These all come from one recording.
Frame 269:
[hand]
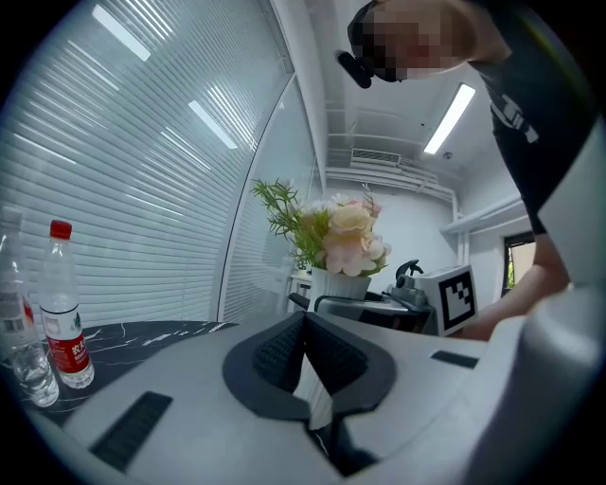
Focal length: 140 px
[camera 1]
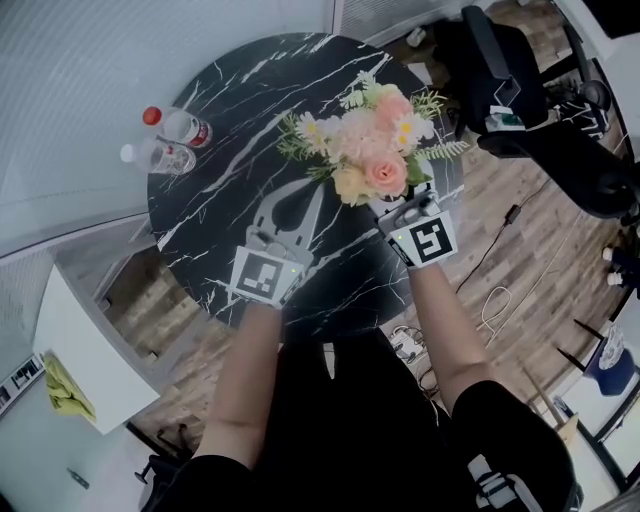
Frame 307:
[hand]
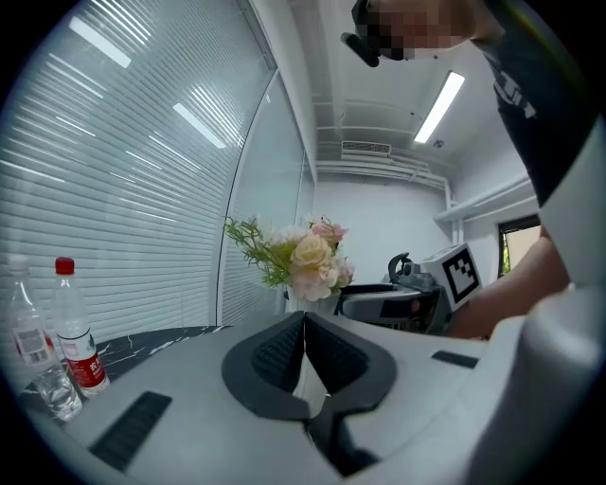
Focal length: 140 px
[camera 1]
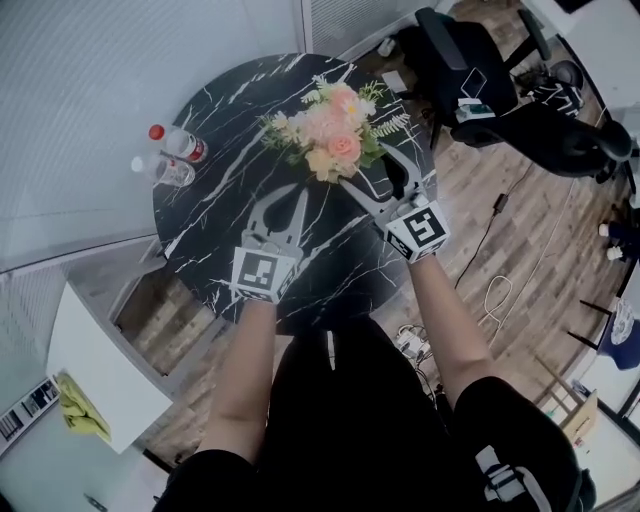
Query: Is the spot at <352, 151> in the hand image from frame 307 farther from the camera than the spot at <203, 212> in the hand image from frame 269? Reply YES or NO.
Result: YES
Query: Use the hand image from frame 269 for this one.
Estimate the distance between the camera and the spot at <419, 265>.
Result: Around 2.33 metres
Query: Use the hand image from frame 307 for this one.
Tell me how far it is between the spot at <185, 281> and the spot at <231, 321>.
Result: Around 0.40 metres
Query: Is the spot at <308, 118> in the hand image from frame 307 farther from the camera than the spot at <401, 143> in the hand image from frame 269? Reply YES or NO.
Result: NO
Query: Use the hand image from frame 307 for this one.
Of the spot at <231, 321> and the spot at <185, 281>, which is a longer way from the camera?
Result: The spot at <231, 321>
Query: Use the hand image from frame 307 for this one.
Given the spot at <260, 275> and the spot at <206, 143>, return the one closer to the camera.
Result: The spot at <206, 143>
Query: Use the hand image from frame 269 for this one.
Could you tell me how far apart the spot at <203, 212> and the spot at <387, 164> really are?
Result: Around 2.90 metres
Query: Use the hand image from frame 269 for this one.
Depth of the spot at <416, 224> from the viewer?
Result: Around 2.47 metres
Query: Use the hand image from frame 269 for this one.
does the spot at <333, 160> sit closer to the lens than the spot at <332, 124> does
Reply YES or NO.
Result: NO
